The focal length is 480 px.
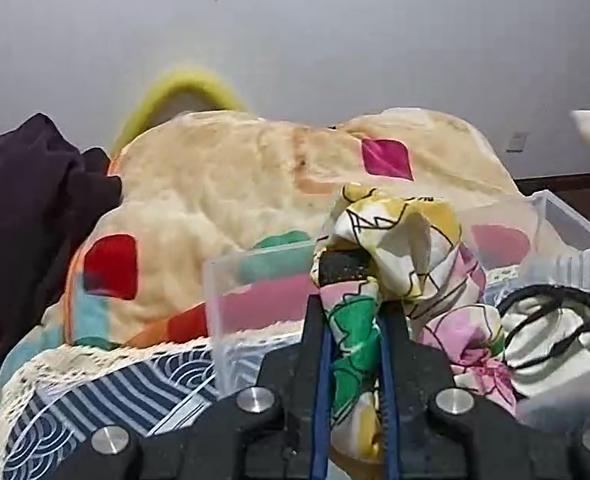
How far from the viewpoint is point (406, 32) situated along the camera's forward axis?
145.9 centimetres

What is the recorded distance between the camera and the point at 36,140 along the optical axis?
64.6 centimetres

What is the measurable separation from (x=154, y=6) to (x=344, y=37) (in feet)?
2.036

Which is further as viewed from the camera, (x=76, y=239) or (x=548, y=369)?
(x=76, y=239)

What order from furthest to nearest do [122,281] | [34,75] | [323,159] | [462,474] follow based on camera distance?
[34,75]
[323,159]
[122,281]
[462,474]

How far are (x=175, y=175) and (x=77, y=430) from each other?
49.7 centimetres

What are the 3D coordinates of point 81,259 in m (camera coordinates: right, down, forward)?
(-0.289, 0.031, 0.596)

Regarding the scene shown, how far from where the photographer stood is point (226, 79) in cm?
144.3

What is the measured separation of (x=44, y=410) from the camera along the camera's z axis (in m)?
0.280

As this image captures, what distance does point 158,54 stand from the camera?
4.452ft

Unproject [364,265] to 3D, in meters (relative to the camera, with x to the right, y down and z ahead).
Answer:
(0.017, 0.006, 0.114)

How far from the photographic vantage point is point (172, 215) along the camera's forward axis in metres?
0.650

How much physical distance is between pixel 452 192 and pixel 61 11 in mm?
1258

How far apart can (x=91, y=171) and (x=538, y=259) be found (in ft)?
2.057

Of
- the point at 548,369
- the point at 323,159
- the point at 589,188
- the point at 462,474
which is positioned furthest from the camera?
the point at 589,188

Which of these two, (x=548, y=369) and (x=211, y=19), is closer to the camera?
(x=548, y=369)

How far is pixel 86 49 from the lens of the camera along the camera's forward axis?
129.6 centimetres

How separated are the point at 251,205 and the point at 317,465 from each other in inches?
24.52

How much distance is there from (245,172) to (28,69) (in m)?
1.063

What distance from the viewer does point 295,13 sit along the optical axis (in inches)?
53.79

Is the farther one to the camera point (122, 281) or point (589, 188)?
point (589, 188)

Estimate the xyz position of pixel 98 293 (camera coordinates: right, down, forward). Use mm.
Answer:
(-251, 71, 568)

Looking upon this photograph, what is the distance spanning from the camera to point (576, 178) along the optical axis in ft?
6.410
